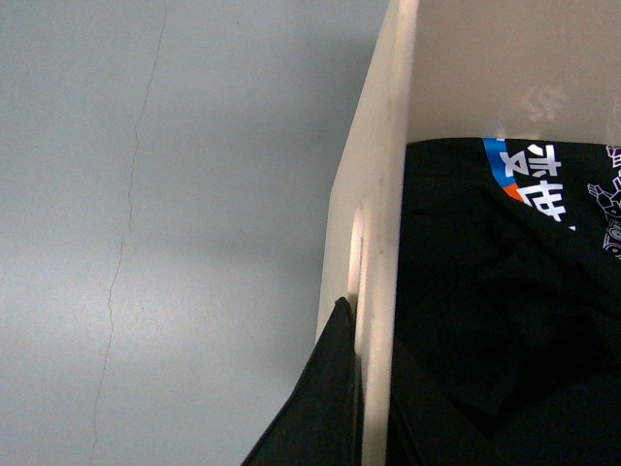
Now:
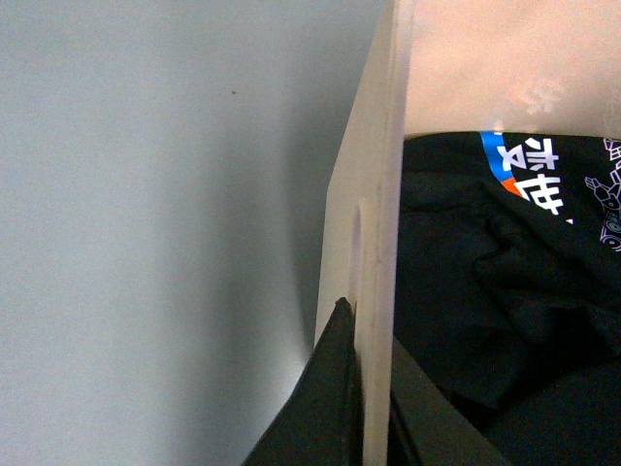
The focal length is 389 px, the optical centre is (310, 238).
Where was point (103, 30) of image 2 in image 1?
out of view
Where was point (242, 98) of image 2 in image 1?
[239, 67]
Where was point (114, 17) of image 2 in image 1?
out of view
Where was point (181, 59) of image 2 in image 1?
[173, 23]
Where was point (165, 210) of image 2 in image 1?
[154, 188]
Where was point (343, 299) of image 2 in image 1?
on the gripper
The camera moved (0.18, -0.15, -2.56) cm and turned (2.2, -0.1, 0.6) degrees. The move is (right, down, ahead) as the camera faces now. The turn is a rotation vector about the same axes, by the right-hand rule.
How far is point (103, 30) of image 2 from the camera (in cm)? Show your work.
In image 1: out of view, so can't triangulate
Depth ≈ 34.3 cm
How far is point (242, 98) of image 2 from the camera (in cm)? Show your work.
In image 1: (239, 67)
Lens distortion: small
Corrected for the turn = (239, 67) rotated by (-2.2, 0.1, -0.6) degrees = (239, 85)
Parallax in y = 85 - 98 = -13 px
Pixels from centre = 85 - 238 = -153 px
Depth = (focal length × move down - pixels from centre × move ahead) / parallax = (389 × (-0.15) - (-153) × (-2.56)) / (-13) = (-58.35 - 391.68) / (-13) = -450.03 / (-13) = 34.6 cm
